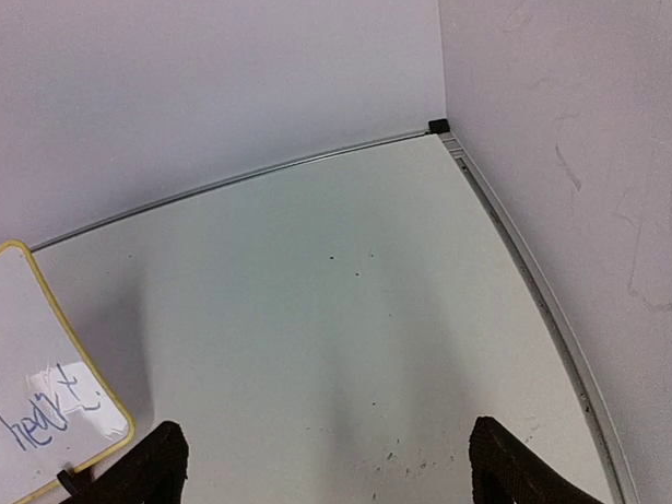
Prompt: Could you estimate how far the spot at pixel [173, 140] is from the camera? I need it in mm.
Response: 538 mm

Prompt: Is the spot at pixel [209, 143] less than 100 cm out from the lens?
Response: yes

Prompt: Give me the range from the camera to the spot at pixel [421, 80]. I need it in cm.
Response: 52 cm

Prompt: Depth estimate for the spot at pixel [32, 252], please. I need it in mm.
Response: 603 mm

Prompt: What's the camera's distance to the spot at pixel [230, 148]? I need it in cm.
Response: 57 cm

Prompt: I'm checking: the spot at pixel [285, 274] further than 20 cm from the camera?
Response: yes

